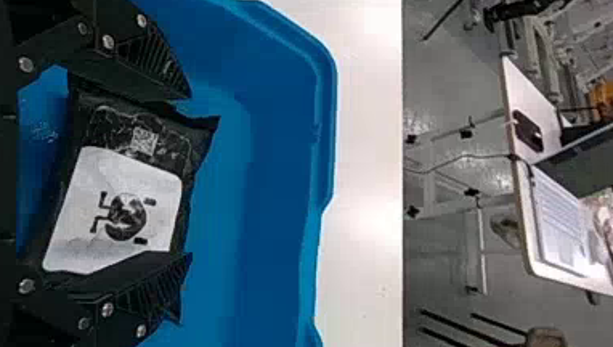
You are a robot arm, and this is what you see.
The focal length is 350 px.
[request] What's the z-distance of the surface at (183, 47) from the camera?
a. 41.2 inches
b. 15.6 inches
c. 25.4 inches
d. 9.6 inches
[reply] d. 9.6 inches
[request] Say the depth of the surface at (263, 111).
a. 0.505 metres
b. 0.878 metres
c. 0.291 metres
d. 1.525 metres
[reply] c. 0.291 metres
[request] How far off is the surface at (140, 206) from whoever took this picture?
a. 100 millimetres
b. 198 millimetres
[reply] b. 198 millimetres
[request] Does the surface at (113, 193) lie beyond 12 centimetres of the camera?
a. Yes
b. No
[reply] a. Yes
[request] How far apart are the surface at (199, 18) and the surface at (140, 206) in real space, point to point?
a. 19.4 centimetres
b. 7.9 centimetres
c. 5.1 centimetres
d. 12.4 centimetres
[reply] d. 12.4 centimetres
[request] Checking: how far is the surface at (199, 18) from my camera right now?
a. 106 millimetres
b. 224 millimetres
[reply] b. 224 millimetres
